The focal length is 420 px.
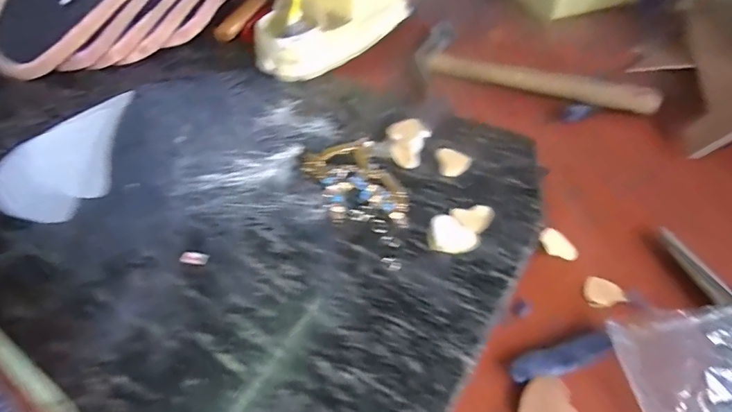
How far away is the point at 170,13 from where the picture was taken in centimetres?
48.3

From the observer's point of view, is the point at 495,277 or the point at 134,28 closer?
the point at 495,277

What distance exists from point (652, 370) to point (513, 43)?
0.37 metres

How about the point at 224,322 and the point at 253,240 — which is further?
the point at 253,240

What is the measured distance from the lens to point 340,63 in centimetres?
47.0

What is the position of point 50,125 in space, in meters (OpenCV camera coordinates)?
(-0.308, -0.079, 0.413)

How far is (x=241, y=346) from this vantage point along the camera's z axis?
0.26 m

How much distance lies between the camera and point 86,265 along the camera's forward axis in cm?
30.1

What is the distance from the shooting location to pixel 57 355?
0.26 metres

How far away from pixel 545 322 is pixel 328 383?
0.14 m

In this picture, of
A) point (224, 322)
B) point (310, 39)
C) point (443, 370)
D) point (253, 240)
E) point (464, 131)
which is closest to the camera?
point (443, 370)

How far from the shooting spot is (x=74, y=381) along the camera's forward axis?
245mm

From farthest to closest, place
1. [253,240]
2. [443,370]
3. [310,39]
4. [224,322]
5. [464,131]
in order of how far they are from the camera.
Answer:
[310,39], [464,131], [253,240], [224,322], [443,370]

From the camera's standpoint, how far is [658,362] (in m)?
0.24

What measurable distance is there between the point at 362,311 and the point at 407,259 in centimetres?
4.9

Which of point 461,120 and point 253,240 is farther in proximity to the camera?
point 461,120

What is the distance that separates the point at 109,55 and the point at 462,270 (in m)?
0.46

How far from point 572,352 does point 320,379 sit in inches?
5.86

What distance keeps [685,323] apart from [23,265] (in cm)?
43.9

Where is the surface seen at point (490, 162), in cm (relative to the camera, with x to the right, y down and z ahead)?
(10.4, -3.6, 35.4)

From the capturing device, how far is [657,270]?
296mm

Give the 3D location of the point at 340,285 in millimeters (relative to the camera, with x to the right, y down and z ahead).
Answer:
(-17, 53, 282)

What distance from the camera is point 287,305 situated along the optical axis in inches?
10.81
